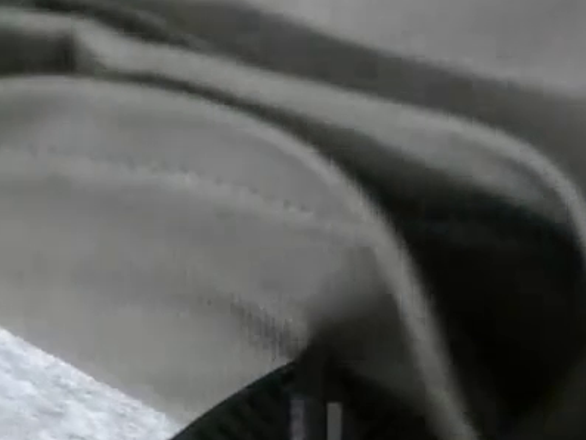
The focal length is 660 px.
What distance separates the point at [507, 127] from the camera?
Maybe 86 mm.
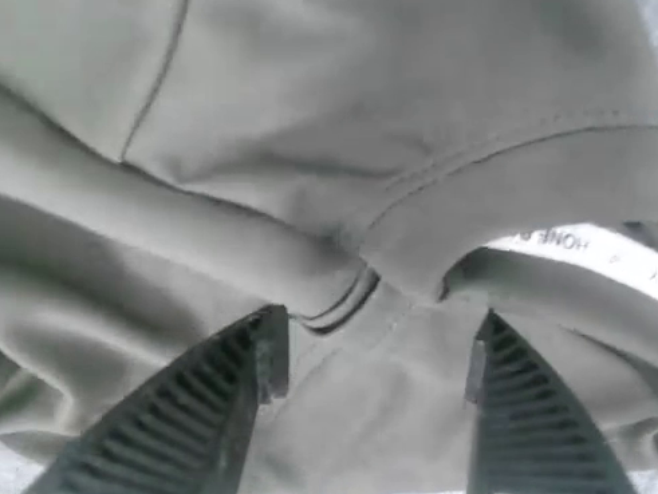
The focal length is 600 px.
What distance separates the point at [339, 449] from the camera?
Maybe 179 mm.
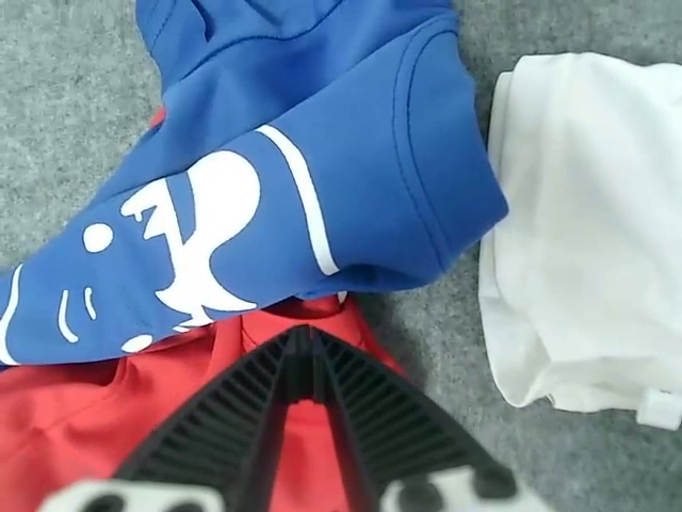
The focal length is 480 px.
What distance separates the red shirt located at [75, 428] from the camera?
Maybe 168 mm.
